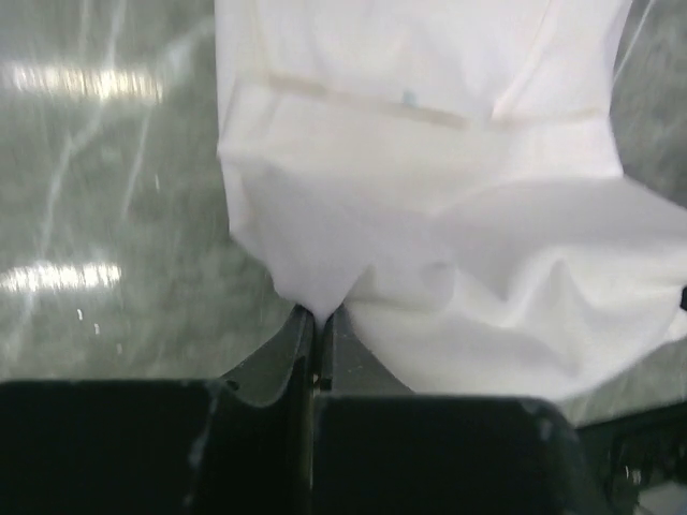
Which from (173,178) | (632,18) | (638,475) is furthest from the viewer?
(638,475)

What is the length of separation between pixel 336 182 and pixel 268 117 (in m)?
0.047

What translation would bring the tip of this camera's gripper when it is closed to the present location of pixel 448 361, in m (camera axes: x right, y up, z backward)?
(0.053, -0.027, -0.038)

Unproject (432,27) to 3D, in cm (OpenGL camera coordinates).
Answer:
(4.8, 12.5, -22.4)

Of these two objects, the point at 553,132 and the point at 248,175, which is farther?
the point at 553,132

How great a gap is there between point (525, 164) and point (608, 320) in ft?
0.342

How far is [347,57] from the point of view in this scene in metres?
0.217

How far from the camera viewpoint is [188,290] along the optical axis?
0.734 ft

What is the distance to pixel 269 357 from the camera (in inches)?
3.65

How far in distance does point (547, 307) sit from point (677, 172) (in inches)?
9.07

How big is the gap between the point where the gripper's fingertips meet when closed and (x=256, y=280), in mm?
96

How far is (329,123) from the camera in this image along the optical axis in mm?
222

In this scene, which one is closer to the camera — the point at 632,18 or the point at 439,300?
the point at 439,300

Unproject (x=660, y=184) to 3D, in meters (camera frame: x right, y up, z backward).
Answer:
(0.252, 0.060, -0.328)

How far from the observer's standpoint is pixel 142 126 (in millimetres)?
198

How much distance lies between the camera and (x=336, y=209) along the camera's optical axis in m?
0.213

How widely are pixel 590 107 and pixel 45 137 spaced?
305mm

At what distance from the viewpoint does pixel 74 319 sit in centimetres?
20.8

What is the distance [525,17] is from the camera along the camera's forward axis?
0.240 m

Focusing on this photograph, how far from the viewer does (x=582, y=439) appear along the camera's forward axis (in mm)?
364

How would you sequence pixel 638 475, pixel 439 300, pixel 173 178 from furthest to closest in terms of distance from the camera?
1. pixel 638 475
2. pixel 173 178
3. pixel 439 300

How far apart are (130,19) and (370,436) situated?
0.220m

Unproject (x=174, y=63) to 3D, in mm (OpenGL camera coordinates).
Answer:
(-79, 93, -196)

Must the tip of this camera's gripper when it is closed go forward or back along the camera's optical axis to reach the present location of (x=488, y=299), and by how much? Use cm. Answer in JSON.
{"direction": "forward", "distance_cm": 4.7}

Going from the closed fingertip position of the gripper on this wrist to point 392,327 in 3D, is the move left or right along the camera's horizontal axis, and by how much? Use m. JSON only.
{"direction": "right", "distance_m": 0.027}

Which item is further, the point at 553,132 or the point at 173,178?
the point at 553,132
